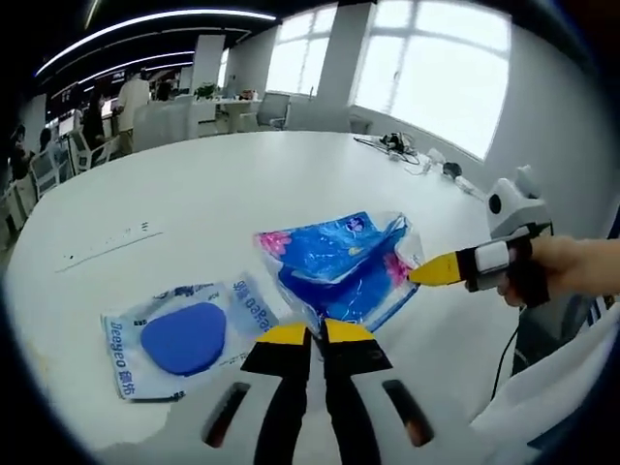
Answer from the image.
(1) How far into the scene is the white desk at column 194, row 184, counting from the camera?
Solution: 411 millimetres, roughly.
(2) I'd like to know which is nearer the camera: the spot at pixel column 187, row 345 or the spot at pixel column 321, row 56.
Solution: The spot at pixel column 187, row 345 is closer to the camera.
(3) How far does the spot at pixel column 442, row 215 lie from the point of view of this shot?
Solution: The spot at pixel column 442, row 215 sits about 528 millimetres away.
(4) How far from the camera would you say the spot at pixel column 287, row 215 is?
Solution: The camera is 378 millimetres from the spot at pixel column 287, row 215.
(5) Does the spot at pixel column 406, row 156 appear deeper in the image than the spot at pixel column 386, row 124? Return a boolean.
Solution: false
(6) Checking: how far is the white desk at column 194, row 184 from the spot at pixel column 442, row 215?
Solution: I'd say 675 millimetres.
